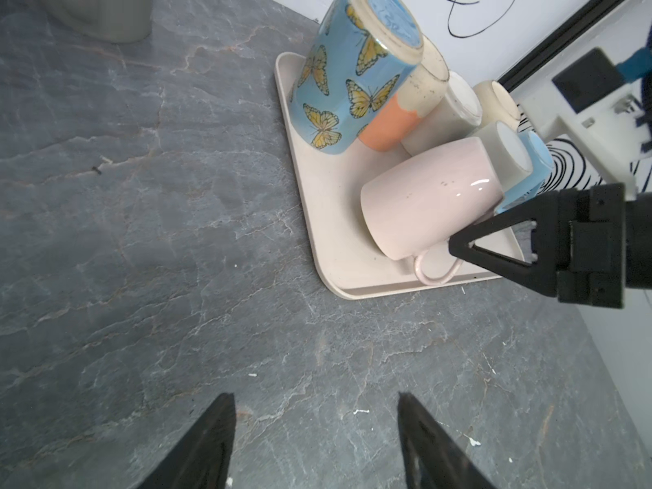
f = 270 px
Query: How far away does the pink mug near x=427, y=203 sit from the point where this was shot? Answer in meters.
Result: roughly 0.228 meters
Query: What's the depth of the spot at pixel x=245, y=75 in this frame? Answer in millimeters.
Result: roughly 280 millimeters
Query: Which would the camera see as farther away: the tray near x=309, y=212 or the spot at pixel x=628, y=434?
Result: the spot at pixel x=628, y=434
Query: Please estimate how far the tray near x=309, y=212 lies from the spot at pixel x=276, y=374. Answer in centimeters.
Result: roughly 12.4 centimeters
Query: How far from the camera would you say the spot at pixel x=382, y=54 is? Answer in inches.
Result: roughly 8.4 inches
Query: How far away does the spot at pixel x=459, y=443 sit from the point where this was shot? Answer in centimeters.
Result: roughly 25.1 centimeters
